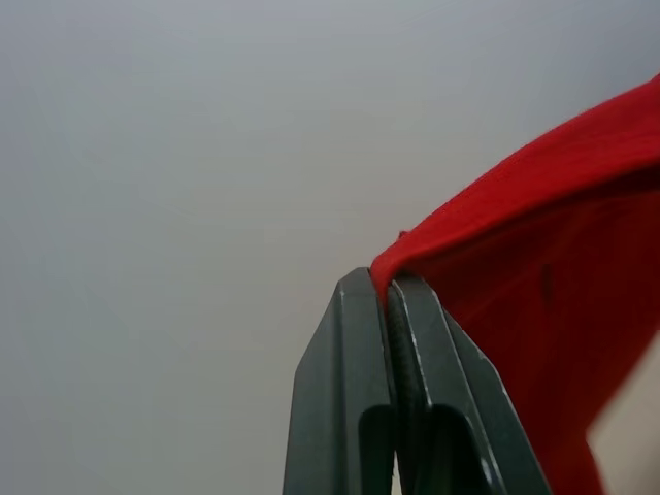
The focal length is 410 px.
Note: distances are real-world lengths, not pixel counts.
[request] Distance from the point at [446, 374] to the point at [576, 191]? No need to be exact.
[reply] The distance is about 0.05 meters.
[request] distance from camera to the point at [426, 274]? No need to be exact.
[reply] The point at [426, 274] sits about 0.09 meters away.
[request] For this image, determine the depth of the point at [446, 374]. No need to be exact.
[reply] Approximately 0.06 meters.
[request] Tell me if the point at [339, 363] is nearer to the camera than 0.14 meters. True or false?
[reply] True.
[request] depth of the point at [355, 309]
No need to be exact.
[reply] The camera is 0.07 meters from the point at [355, 309].
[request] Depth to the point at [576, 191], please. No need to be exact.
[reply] Roughly 0.09 meters.
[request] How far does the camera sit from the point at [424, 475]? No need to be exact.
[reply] The camera is 0.06 meters from the point at [424, 475].
